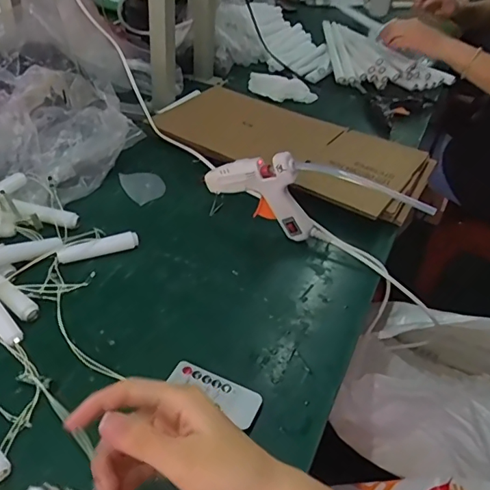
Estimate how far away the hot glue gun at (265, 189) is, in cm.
58.7
